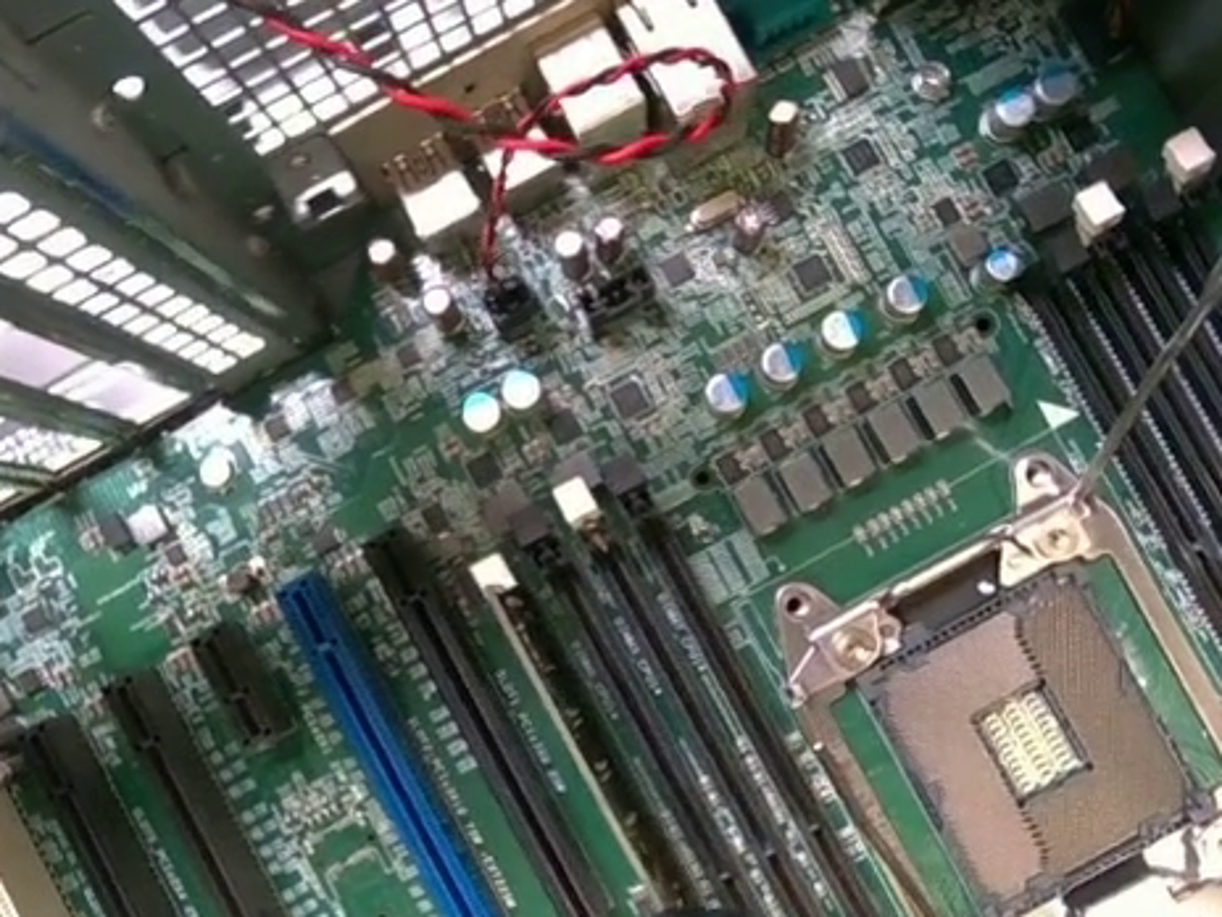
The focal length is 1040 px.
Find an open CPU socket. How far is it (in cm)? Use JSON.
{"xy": [1031, 754], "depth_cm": 21.2}
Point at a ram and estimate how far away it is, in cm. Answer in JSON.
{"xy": [585, 736], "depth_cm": 21.0}
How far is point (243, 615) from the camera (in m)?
0.218
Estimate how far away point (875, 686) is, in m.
0.209
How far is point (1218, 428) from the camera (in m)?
0.210
